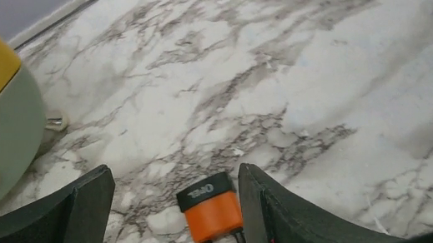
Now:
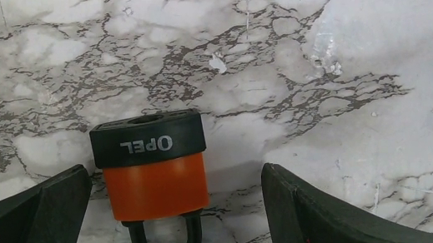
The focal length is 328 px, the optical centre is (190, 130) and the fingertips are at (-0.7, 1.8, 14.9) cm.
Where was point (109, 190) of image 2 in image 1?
[188, 224]
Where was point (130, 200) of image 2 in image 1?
[198, 226]
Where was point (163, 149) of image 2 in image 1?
[208, 191]
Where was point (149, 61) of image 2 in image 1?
[204, 161]
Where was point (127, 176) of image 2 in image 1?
[194, 212]
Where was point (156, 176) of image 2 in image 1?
[208, 208]
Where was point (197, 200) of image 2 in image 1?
[234, 219]
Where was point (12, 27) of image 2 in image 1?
[144, 165]
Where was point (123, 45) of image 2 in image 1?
[191, 157]
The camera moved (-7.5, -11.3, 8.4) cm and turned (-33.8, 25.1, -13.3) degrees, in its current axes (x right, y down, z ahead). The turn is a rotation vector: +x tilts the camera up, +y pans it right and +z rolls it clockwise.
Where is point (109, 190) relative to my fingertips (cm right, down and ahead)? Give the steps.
Match in image 1: (188, 224)
Lens distortion: small
With the camera's turn undone = (188, 224) rotated by (33.8, -25.1, 13.3) degrees = (29, -1)
Disparity in y = -1 − 190 = -191 px
Pixels from centre = -1 − 130 = -131 px
Depth = (focal length × move down − pixels from centre × move ahead) ÷ disparity = (328 × (-11.3) − (-131) × 8.4) ÷ (-191) = (-3706.4 − (-1100.4)) ÷ (-191) = -2606 ÷ (-191) = 13.6 cm
Right of the camera = (x − centre x) × depth ÷ focal length = (109 − 190) × 13.6 ÷ 328 = -3.4 cm
Down from the camera = (y − centre y) × depth ÷ focal length = (190 − 130) × 13.6 ÷ 328 = 2.5 cm
Offset = (right, down, depth) − fingertips = (-3.4, 2.5, 13.6) − (-0.7, 1.8, 14.9) = (-2.7, 0.7, -1.3) cm
Between the fingers? maybe
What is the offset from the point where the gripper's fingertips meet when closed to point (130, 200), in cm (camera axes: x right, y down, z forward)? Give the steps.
Match in image 1: (198, 226)
Lens distortion: small
With the camera's turn undone = (198, 226) rotated by (33.8, -25.1, 13.3) degrees = (41, 5)
Disparity in y = 5 − 200 = -195 px
Pixels from centre = 5 − 130 = -125 px
Depth = (focal length × move down − pixels from centre × move ahead) ÷ disparity = (328 × (-11.3) − (-125) × 8.4) ÷ (-195) = (-3706.4 − (-1050)) ÷ (-195) = -2656.4 ÷ (-195) = 13.6 cm
Right of the camera = (x − centre x) × depth ÷ focal length = (130 − 190) × 13.6 ÷ 328 = -2.5 cm
Down from the camera = (y − centre y) × depth ÷ focal length = (200 − 130) × 13.6 ÷ 328 = 2.9 cm
Offset = (right, down, depth) − fingertips = (-2.5, 2.9, 13.6) − (-0.7, 1.8, 14.9) = (-1.8, 1.1, -1.3) cm
Between the fingers? yes
